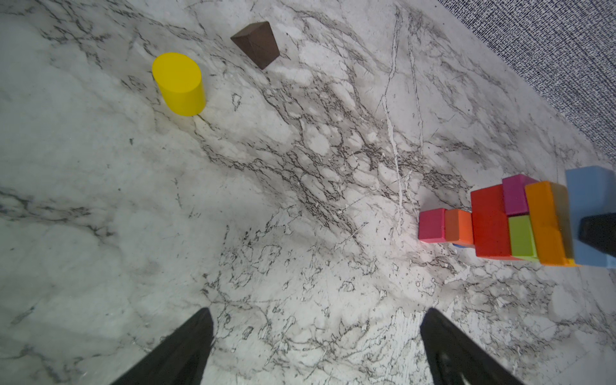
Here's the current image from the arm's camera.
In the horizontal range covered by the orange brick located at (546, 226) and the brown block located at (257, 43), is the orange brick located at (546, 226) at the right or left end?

Right.

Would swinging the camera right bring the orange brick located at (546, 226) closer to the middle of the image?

Yes.

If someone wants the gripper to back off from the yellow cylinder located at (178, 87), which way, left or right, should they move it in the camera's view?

Right.

